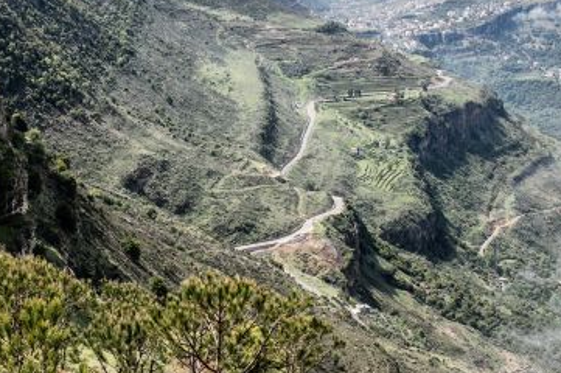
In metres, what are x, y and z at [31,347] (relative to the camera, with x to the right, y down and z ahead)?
(-7.77, 5.03, 22.25)

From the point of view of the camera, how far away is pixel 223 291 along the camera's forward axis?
28435 millimetres

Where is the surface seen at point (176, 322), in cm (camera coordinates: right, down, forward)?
(-416, 535, 2881)

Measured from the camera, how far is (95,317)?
31.4 metres

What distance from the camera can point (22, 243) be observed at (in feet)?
239

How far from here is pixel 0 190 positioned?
250ft

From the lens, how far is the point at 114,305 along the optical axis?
3524cm

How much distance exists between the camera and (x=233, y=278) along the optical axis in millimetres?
29281

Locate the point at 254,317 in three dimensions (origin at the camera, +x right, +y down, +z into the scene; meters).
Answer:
(-1.20, 5.48, 31.08)

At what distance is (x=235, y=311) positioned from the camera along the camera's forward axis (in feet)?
94.2

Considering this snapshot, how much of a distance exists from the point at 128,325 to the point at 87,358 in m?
17.4

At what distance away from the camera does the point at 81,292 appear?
39661 mm

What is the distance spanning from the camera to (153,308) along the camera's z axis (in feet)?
99.5
